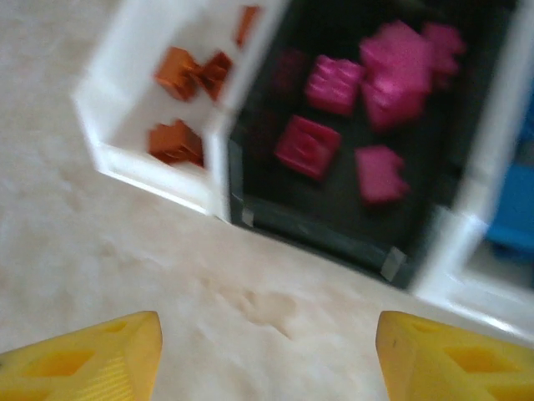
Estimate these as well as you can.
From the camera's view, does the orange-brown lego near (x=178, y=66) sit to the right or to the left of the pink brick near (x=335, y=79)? left
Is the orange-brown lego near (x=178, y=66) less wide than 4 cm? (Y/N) Y
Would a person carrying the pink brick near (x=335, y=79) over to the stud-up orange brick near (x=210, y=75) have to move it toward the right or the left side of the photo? left
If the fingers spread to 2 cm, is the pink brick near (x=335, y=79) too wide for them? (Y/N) Y
